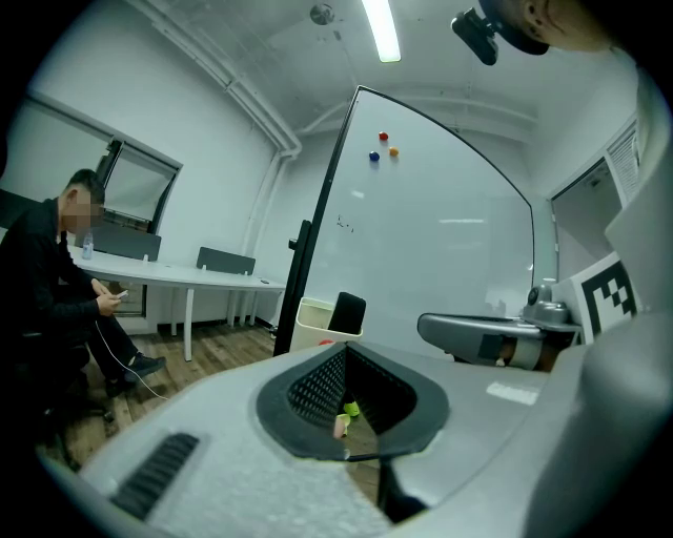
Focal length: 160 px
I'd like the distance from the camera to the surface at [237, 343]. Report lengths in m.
1.59

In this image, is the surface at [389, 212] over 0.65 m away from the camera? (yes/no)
no

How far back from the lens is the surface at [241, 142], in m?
1.53

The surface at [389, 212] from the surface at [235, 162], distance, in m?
2.22

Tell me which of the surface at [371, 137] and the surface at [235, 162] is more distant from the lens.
surface at [235, 162]

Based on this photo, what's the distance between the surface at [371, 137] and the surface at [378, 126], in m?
0.06

